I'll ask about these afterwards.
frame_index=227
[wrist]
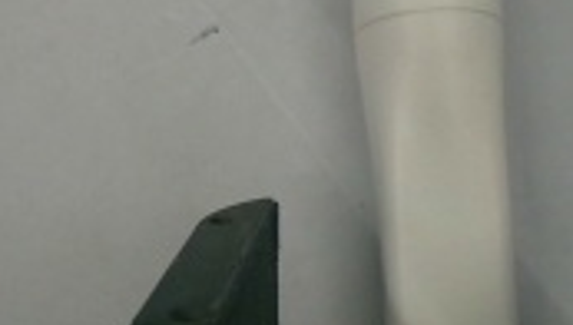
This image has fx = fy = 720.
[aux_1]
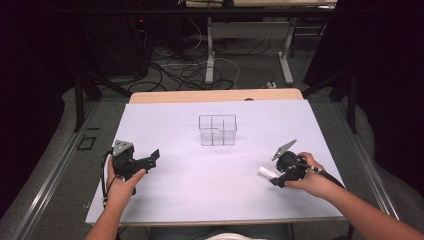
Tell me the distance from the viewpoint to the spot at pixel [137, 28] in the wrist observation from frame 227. 137 mm
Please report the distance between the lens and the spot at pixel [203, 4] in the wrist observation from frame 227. 136 mm
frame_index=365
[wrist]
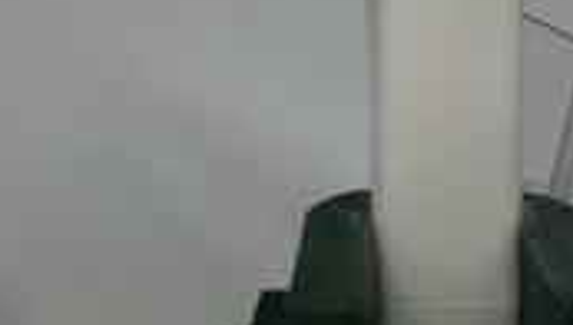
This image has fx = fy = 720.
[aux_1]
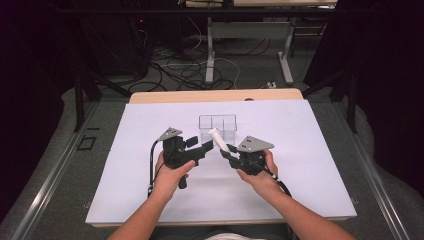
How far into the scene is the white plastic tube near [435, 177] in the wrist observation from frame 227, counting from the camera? 111 mm
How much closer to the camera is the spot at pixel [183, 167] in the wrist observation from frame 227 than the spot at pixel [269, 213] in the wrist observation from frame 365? 146 mm
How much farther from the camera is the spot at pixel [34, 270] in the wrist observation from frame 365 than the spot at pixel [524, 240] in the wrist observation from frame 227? 136 mm
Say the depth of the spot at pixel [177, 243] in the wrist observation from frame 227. 132 mm
